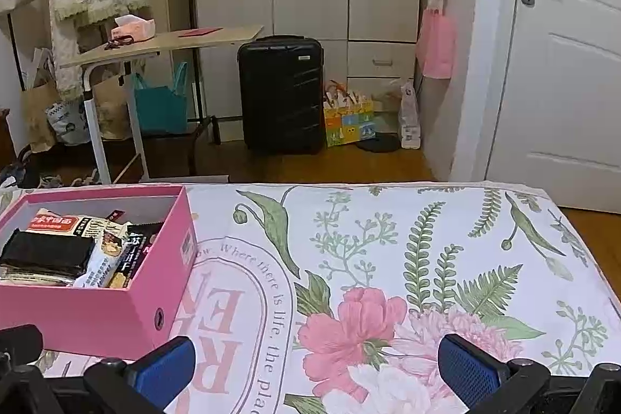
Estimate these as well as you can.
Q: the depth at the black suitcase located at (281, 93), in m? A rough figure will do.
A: approximately 1.65 metres
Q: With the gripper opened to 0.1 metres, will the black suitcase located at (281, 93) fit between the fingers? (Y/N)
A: N
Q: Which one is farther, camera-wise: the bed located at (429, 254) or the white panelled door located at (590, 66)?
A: the white panelled door
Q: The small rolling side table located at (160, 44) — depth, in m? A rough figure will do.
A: approximately 0.98 metres
